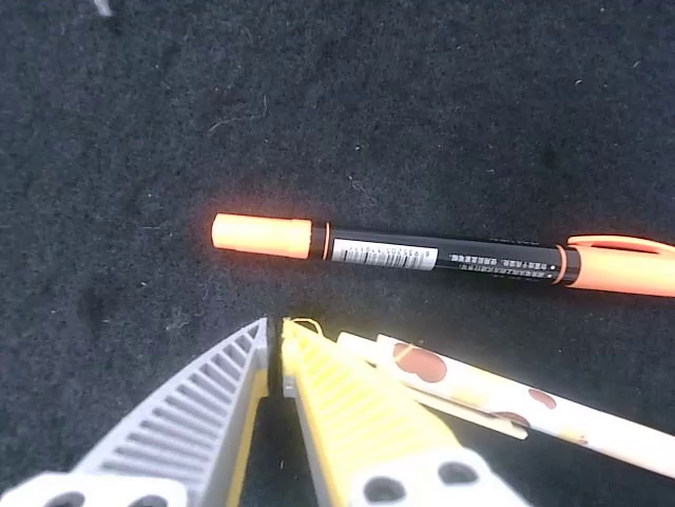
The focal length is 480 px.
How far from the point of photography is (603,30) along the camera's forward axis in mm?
169

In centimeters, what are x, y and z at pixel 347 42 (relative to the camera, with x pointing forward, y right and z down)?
(17.3, 0.8, -7.3)

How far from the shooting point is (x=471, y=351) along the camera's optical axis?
14.3cm

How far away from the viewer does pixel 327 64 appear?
17.2 centimetres

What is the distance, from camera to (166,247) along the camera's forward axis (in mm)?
165

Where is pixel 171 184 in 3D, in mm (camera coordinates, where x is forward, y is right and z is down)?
(168, -54, -22)

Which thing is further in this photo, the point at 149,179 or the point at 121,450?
the point at 149,179

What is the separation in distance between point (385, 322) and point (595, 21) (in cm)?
13.0

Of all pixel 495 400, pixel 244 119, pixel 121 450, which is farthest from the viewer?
pixel 244 119

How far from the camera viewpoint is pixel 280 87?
0.563ft

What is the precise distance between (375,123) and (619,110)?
84mm

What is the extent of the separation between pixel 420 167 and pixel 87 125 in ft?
0.390

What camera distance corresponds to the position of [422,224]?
162 mm

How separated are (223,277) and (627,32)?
164 mm

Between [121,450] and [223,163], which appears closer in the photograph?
[121,450]

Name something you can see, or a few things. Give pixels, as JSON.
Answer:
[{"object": "cream spotted pen", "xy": [507, 407]}]

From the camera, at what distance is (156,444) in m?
0.084

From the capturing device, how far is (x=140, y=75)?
0.570ft
